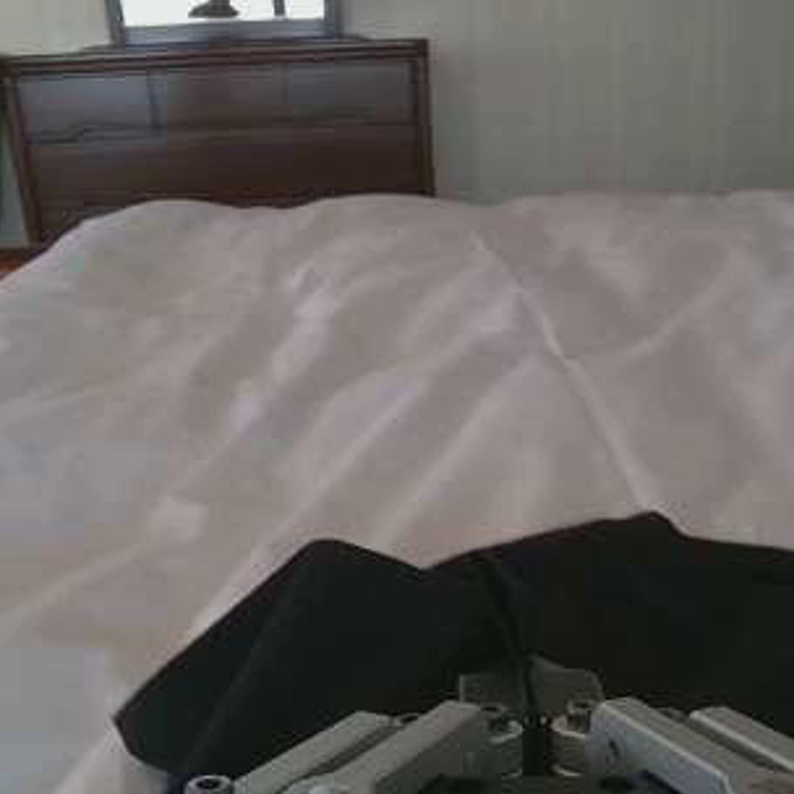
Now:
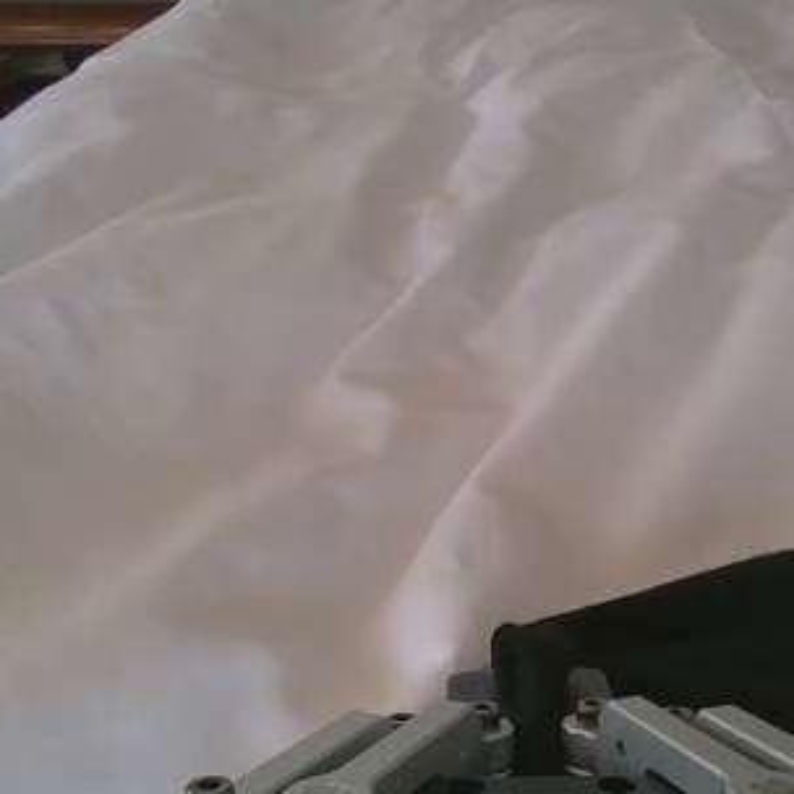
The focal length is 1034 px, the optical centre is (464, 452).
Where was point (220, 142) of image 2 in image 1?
[85, 350]
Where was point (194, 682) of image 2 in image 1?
[57, 666]
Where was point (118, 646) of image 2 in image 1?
[5, 651]
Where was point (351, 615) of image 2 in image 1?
[166, 627]
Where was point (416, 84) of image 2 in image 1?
[251, 298]
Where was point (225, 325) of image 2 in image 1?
[85, 472]
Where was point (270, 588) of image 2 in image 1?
[111, 618]
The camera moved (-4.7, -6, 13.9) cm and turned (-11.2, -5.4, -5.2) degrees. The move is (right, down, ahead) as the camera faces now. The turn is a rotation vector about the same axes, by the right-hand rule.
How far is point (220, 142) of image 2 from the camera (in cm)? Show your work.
In image 1: (85, 350)
Lens distortion: small
Corrected for the turn = (85, 350) rotated by (11.2, 5.4, 5.2) degrees = (199, 115)
Parallax in y = 115 - 142 = -27 px
Pixels from centre = 115 - 452 = -337 px
Depth = (focal length · move down - pixels from centre · move ahead) / parallax = (1034 · (-6) - (-337) · 13.9) / (-27) = (-6204 - (-4684.3)) / (-27) = -1519.7 / (-27) = 56.3 cm
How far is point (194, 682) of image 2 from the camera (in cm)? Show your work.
In image 1: (57, 666)
Lens distortion: small
Corrected for the turn = (57, 666) rotated by (11.2, 5.4, 5.2) degrees = (164, 426)
Parallax in y = 426 - 682 = -256 px
Pixels from centre = 426 - 452 = -26 px
Depth = (focal length · move down - pixels from centre · move ahead) / parallax = (1034 · (-6) - (-26) · 13.9) / (-256) = (-6204 - (-361.4)) / (-256) = -5842.6 / (-256) = 22.8 cm
